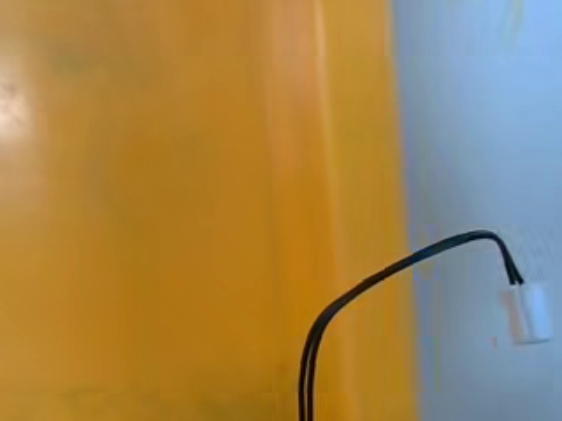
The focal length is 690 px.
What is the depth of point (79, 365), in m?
0.210
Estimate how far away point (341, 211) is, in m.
0.142
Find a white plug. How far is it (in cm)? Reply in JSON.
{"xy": [529, 313], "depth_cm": 22.0}
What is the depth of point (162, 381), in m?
0.213
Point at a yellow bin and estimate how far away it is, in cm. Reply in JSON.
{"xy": [102, 92], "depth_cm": 19.7}
